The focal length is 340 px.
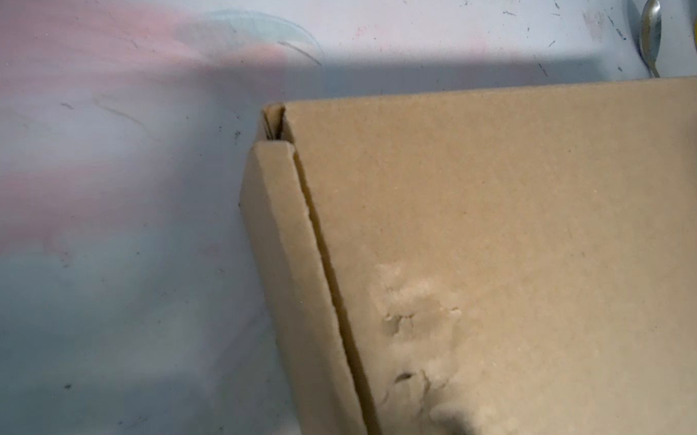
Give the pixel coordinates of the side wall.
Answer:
(277, 253)

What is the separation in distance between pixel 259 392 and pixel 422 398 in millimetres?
63

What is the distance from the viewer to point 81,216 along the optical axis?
0.113 meters

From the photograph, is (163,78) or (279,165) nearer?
(279,165)

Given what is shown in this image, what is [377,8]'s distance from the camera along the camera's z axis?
18.3 centimetres

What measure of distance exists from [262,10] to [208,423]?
15.0 centimetres

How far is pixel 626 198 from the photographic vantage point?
146 mm

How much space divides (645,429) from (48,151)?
0.225m

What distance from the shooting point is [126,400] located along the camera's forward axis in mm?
104

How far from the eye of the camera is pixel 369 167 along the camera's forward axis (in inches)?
3.77

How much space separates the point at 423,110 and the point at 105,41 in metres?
0.109

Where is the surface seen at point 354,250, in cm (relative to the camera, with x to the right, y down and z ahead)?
(0.2, 0.8, 8.7)

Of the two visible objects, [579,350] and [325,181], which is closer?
[325,181]

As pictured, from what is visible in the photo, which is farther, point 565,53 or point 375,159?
point 565,53

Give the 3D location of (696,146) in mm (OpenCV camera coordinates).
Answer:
(197, -37, 186)

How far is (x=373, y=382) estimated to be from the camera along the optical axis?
7.9cm

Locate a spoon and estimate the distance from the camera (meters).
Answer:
[650, 31], 0.287 meters

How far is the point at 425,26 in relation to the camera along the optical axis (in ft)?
0.635

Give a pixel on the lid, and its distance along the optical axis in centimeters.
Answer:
(533,243), 11.5 centimeters

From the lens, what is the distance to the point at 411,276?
0.301 feet
